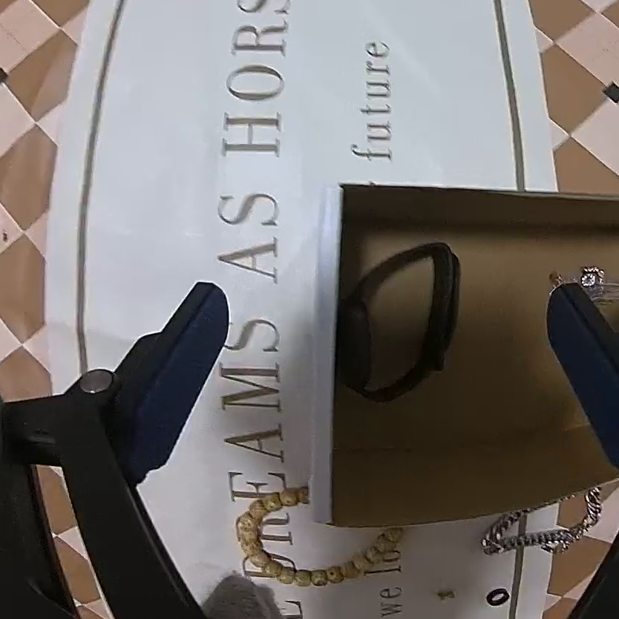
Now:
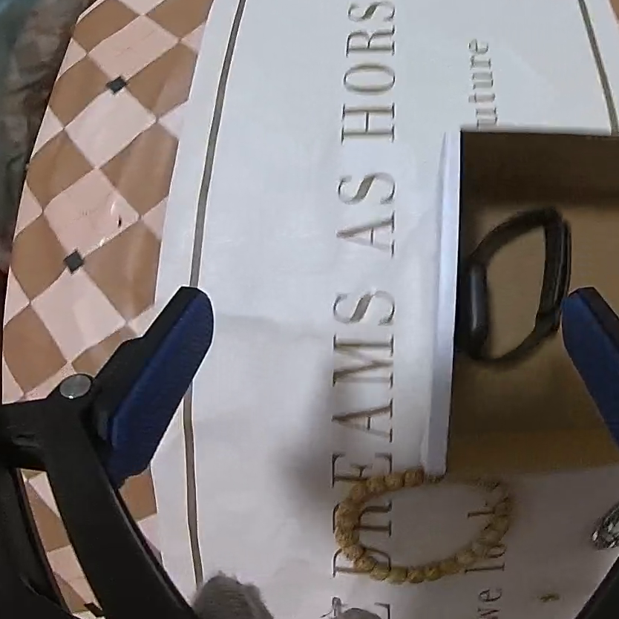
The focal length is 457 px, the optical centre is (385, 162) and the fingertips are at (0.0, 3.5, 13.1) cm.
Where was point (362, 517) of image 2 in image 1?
[263, 528]
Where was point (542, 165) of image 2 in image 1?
[433, 205]
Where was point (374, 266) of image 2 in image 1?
[257, 293]
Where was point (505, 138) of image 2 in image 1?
[391, 189]
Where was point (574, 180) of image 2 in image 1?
[469, 216]
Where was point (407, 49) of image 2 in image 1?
[299, 49]
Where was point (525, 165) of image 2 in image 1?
[415, 205]
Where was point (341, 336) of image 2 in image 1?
[227, 363]
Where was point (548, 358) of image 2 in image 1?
[429, 393]
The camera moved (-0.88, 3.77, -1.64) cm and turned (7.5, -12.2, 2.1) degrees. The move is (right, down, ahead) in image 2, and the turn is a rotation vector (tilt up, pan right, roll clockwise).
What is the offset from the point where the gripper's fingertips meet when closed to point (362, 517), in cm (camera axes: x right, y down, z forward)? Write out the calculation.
In image 1: (263, 528)
Lens distortion: too large to triangulate
Depth by eye ≈ 16.4 cm
Right of the camera ≈ -1.1 cm
Down from the camera ≈ 16.4 cm
Offset = (right, down, depth) - fingertips = (-1.1, 16.4, 16.4) - (0.0, 3.5, 13.1) = (-1.1, 12.9, 3.3) cm
Would closing now pinch that exact spot? no
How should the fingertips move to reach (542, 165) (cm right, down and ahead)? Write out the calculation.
In image 1: (433, 205)
Lens distortion: small
With the camera's turn undone = (433, 205) rotated by (-7.5, 12.2, -2.1) degrees = (540, 266)
Disparity in y = 266 - 165 = 101 px
Pixels from centre = 266 - 162 = 104 px
Depth = (focal length * move down - pixels from centre * move ahead) / disparity = (457 * 3.77 - 104 * (-1.64)) / 101 = (1722.89 - (-170.56)) / 101 = 1893.45 / 101 = 18.7 cm
Right of the camera ≈ 6.7 cm
Down from the camera ≈ 0.2 cm
Offset = (right, down, depth) - fingertips = (6.7, 0.2, 18.7) - (0.0, 3.5, 13.1) = (6.7, -3.3, 5.6) cm
Would closing now pinch that exact spot? no
